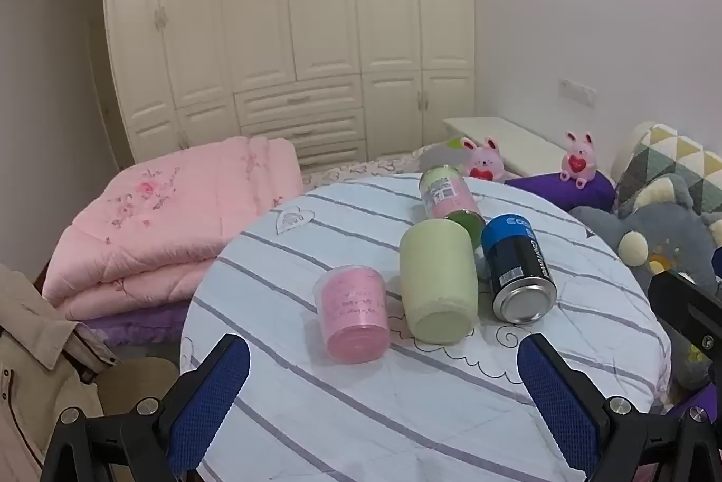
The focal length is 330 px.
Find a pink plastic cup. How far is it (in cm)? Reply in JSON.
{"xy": [349, 295], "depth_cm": 27.3}
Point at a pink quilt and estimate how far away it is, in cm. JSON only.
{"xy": [143, 244], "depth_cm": 71.9}
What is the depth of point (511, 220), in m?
0.342
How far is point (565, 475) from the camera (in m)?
0.170
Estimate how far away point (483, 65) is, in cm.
185.0
